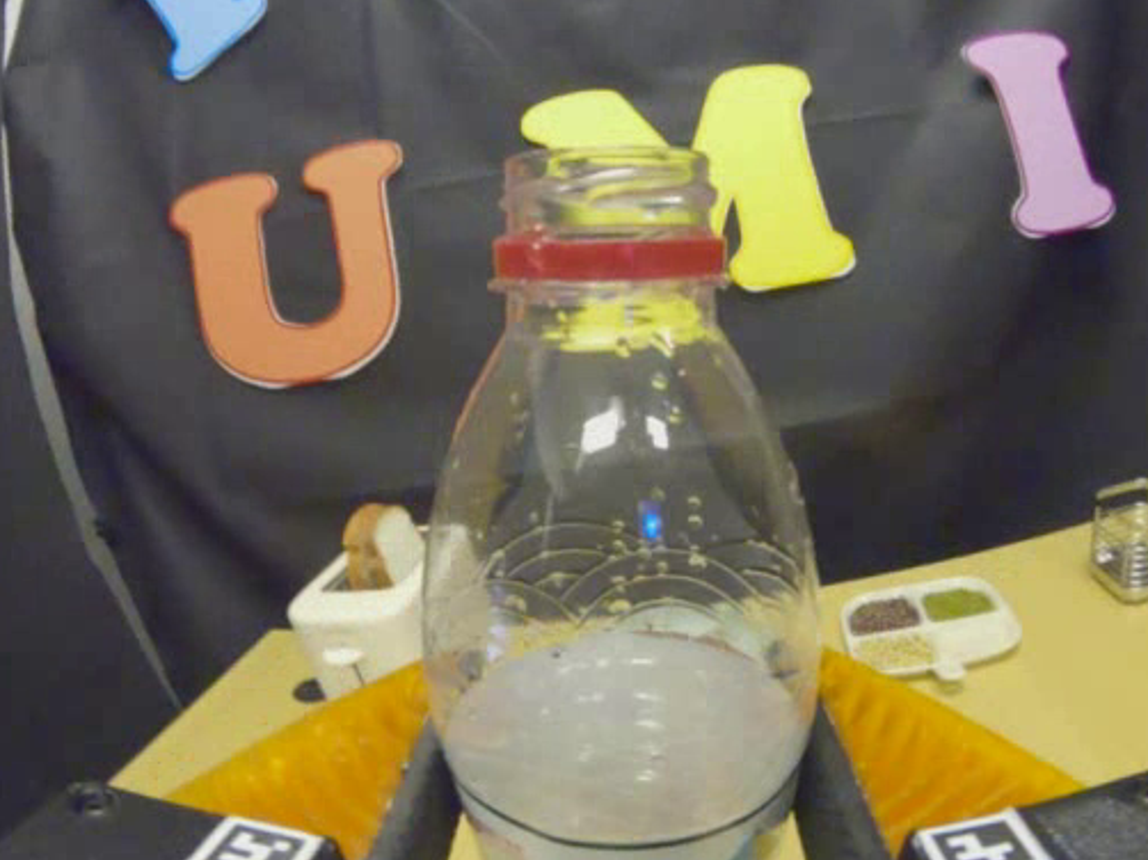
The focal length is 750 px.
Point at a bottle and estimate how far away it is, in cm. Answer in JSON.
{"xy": [623, 584], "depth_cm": 9.4}
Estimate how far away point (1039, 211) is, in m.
0.797
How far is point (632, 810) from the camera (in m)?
0.092
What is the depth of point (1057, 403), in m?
0.818
